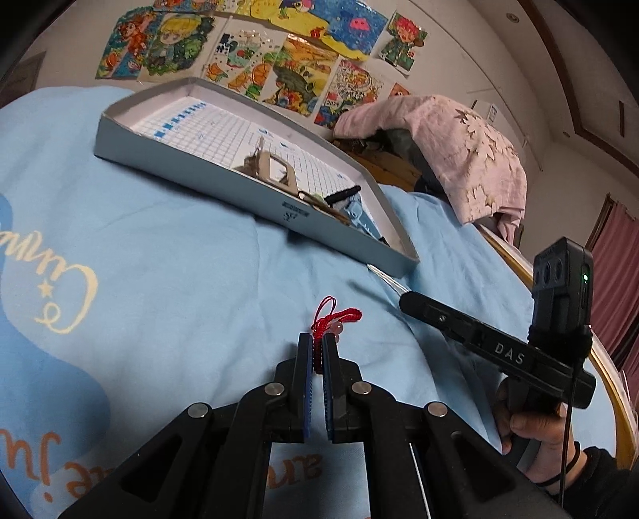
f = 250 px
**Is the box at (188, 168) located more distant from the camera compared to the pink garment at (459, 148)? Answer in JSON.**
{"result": false}

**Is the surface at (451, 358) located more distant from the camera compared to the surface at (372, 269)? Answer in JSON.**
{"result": false}

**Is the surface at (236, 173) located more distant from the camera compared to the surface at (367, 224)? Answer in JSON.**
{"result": false}

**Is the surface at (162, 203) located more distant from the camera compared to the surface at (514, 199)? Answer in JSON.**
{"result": false}

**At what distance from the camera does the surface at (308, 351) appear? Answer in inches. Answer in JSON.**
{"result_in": 4.0}

